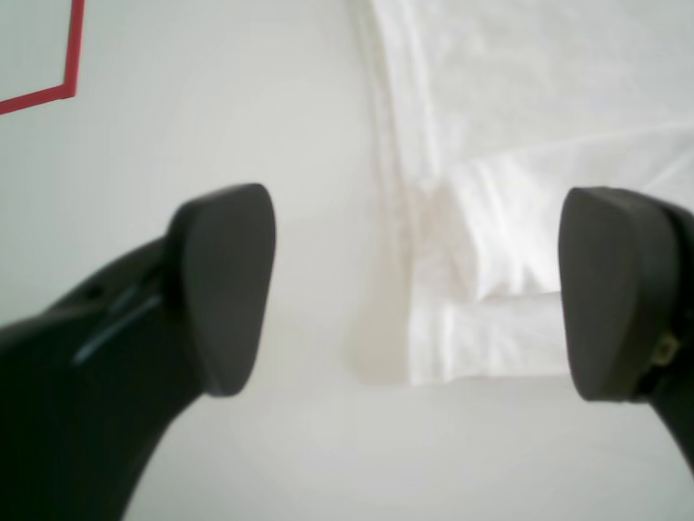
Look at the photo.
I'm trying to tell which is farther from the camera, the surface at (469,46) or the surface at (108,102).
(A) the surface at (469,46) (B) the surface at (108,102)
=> (B) the surface at (108,102)
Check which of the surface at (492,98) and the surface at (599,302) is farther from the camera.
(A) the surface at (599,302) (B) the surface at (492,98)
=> (B) the surface at (492,98)
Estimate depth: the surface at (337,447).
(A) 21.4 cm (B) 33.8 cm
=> (A) 21.4 cm
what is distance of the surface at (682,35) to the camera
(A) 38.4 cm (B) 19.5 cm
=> (B) 19.5 cm
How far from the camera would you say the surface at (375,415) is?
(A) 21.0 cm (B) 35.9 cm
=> (A) 21.0 cm
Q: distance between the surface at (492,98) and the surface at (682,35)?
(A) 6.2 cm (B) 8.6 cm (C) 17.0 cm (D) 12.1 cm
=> (B) 8.6 cm
